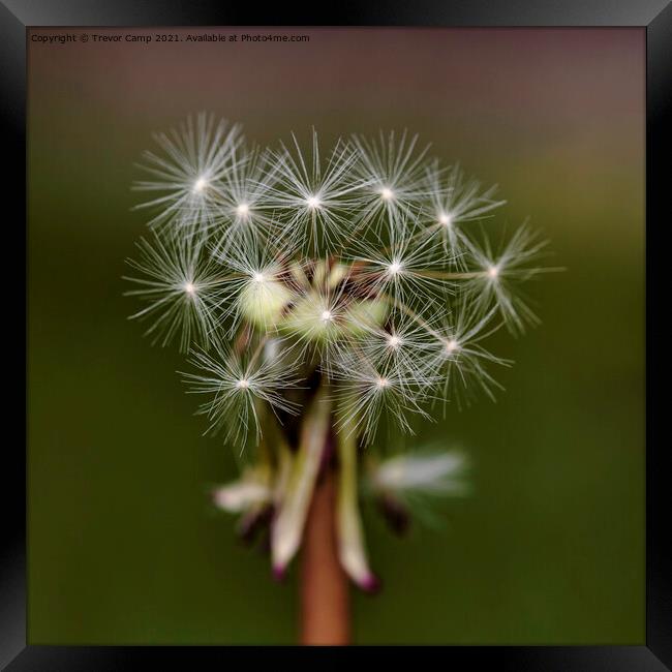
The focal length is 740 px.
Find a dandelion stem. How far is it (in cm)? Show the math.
Position in the image: (324, 574)
Endpoints: (324, 644), (326, 470)
Size in pixels = √((326 − 324)² + (644 − 470)²) = 174 px
True size ≈ 1.6 cm
Distance = focal length × true size ÷ size in pixels = 740 × 1.6 ÷ 174 = 6.8 cm
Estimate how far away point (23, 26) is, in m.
0.065
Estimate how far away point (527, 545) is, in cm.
6.9
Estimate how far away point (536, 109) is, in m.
0.067
